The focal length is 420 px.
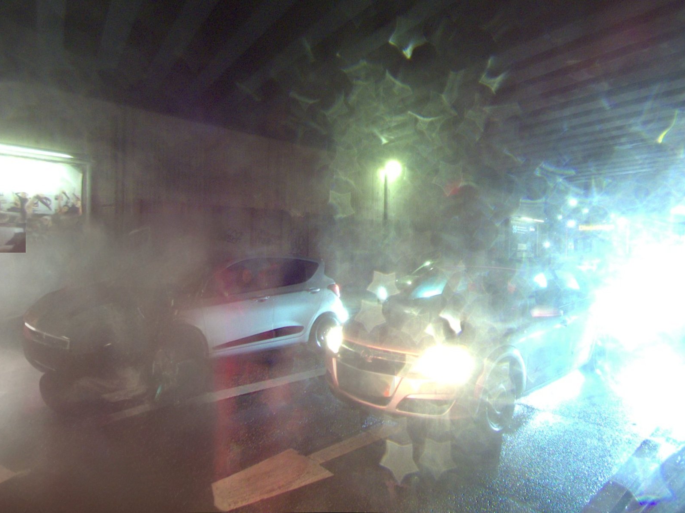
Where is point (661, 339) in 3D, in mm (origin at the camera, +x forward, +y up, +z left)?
(7626, -1410, -5622)

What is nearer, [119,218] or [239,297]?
[239,297]

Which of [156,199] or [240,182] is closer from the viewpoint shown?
[156,199]

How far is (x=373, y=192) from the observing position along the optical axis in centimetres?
1617

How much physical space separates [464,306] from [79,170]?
8.80 meters

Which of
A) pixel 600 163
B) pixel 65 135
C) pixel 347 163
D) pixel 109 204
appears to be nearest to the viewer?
pixel 65 135

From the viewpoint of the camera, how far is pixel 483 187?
21.8 meters

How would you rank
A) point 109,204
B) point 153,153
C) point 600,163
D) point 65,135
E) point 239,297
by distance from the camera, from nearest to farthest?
point 239,297 < point 65,135 < point 109,204 < point 153,153 < point 600,163

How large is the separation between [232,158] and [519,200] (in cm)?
1829

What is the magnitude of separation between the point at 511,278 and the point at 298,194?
986cm

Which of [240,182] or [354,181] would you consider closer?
[240,182]

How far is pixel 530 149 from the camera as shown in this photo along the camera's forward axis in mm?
16510

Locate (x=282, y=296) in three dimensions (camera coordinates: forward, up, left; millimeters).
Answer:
(5882, -534, 832)

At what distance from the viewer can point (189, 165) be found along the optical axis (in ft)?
36.8

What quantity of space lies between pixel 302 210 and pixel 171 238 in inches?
174

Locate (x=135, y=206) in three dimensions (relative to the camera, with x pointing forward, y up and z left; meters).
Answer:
(10.35, 1.19, 5.10)

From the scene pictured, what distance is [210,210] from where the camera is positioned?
460 inches

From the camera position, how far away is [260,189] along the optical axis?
12781 millimetres

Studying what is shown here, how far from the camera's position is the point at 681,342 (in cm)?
734

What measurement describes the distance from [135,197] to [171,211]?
0.93 meters

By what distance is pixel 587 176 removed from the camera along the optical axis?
71.8 ft

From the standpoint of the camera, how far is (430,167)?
1991 centimetres

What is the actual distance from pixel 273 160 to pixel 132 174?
4238 mm
